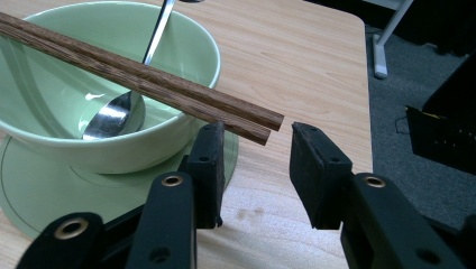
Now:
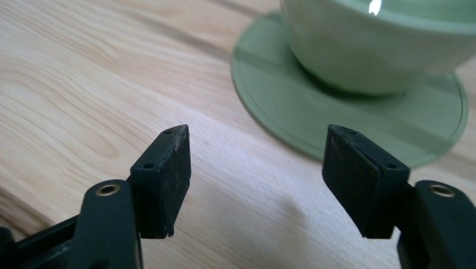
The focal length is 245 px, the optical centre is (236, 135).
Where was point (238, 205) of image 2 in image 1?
out of view
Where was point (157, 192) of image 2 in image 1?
on the gripper
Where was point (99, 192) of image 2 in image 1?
on the gripper
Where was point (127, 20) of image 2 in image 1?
out of view
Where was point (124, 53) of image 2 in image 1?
out of view
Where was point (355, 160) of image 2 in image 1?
on the gripper
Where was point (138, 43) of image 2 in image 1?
out of view
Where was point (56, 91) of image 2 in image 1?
out of view
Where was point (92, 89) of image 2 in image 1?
out of view
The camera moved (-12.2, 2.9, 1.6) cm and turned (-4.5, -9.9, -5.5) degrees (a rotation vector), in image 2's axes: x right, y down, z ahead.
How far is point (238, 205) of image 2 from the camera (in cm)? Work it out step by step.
Match in image 1: out of view, so can't triangulate
Estimated depth ≈ 12.1 cm
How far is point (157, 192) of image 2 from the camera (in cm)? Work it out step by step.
Match in image 1: it moves with the camera, so can't triangulate
Estimated depth ≈ 6.9 cm
